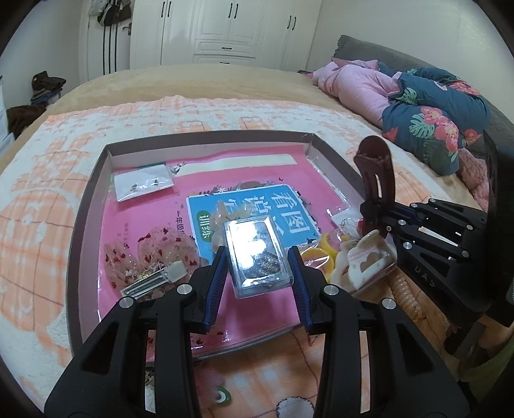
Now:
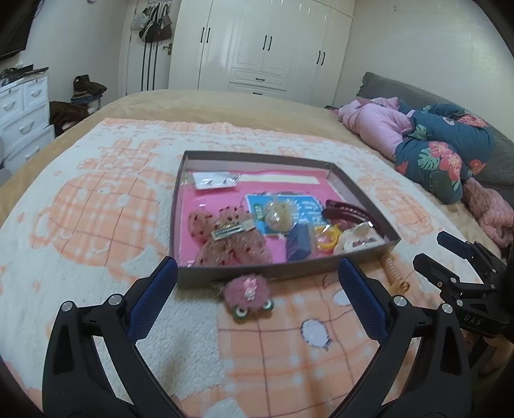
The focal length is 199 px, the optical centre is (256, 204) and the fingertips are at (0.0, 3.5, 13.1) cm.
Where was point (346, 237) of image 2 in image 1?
[349, 258]
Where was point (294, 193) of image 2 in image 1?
[260, 183]
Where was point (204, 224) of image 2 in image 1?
[113, 273]
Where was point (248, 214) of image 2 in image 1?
[180, 244]
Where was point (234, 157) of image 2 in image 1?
[176, 141]
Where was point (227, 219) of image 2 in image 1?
[145, 260]
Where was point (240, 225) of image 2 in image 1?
[163, 272]
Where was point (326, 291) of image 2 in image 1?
[312, 348]
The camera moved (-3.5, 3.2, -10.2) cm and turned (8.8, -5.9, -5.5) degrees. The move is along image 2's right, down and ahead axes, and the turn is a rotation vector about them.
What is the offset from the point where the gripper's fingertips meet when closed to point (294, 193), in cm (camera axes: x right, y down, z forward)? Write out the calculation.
In image 1: (260, 183)
Lens distortion: small
Without the rotation = (260, 183) rotated by (-8.8, 5.9, 5.5) degrees = (281, 215)
Disparity in y = 215 − 193 = 22 px
Pixels from centre = 215 − 204 = 11 px
Depth = (focal length × move down − pixels from centre × move ahead) ÷ disparity = (199 × 3.2 − 11 × (-10.2)) ÷ 22 = (636.8 − (-112.2)) ÷ 22 = 749 ÷ 22 = 34.0 cm
Right of the camera ≈ 6.6 cm
Down from the camera ≈ -2.0 cm
Offset = (right, down, depth) − fingertips = (6.6, -2.0, 34.0) − (0.0, 3.5, 13.1) = (6.6, -5.5, 20.9) cm
Would the fingertips close on that exact spot? no
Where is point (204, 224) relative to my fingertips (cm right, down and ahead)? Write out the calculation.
In image 1: (113, 273)
Lens distortion: too large to triangulate
Depth ≈ 20.9 cm
Right of the camera ≈ -5.7 cm
Down from the camera ≈ 2.2 cm
Offset = (right, down, depth) − fingertips = (-5.7, 2.2, 20.9) − (0.0, 3.5, 13.1) = (-5.7, -1.3, 7.8) cm
Would the fingertips close on that exact spot? no
